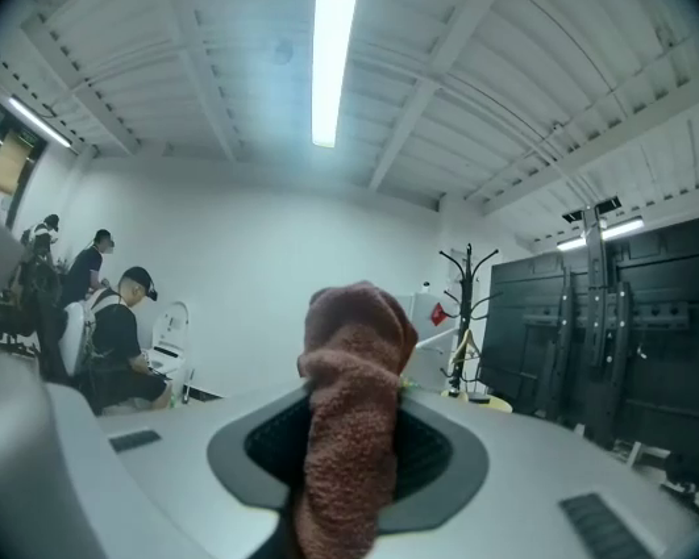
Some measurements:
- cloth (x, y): (x=353, y=432)
